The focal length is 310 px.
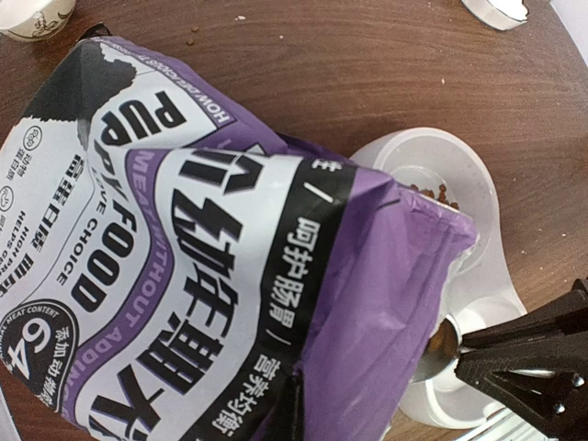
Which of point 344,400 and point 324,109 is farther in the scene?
point 324,109

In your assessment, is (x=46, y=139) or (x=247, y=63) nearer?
(x=46, y=139)

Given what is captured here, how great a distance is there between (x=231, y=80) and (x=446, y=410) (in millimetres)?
379

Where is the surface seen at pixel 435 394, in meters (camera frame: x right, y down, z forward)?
(0.134, 0.165, 0.261)

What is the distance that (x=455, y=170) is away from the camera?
0.898 feet

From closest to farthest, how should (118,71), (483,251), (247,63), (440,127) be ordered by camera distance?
1. (118,71)
2. (483,251)
3. (247,63)
4. (440,127)

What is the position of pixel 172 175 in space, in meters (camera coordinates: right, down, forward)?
(-0.044, -0.018, 0.097)

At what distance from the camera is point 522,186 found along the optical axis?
1.063 feet

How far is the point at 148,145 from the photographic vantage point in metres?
0.110

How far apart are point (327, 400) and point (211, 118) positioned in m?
0.118

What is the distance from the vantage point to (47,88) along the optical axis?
119mm

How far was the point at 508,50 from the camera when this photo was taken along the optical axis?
36.2 cm

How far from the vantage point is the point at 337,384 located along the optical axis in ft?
0.235

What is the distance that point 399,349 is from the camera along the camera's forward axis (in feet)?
0.240

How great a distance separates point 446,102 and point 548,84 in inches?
10.74

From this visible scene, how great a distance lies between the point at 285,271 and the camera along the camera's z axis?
0.093 m

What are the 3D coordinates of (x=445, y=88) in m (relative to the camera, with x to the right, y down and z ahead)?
(0.174, -0.172, 0.322)

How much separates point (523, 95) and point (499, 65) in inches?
2.23

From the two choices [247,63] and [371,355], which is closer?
[371,355]

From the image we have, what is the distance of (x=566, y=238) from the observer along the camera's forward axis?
330 millimetres

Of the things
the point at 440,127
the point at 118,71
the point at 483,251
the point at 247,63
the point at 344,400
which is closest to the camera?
the point at 344,400

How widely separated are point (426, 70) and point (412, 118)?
8.2cm

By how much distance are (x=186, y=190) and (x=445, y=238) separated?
0.315 feet
